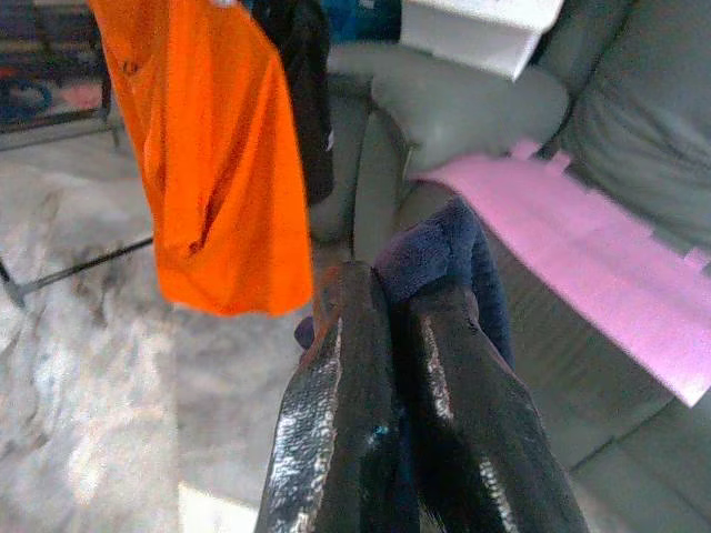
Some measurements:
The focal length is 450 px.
**From the camera, how far is the point at x=507, y=228? Give it in cm. Roughly is fine.**
77 centimetres

**quick q: the point at x=126, y=300 farther from cam than the point at x=28, y=422?**
yes

**does the point at x=83, y=283 sit closer to the lens than the point at x=119, y=510 does**
no

